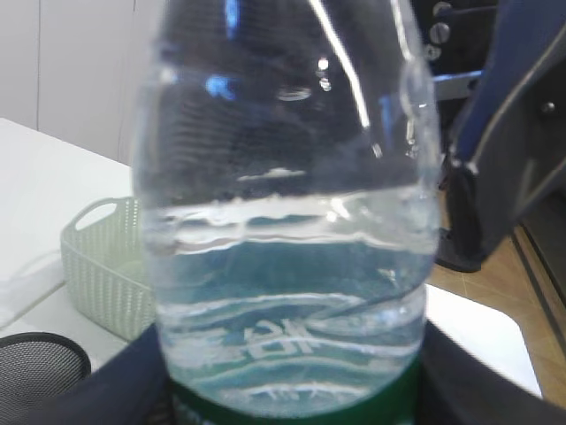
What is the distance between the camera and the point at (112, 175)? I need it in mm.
About 843 mm.
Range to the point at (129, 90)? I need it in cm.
Roughly 163.7 cm.
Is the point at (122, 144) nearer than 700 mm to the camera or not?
Nope
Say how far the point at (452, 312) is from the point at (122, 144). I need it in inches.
Just about 55.4 in.
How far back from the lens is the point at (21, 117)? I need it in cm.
Roughly 122.0 cm from the viewpoint.
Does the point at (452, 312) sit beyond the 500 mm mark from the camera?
Yep
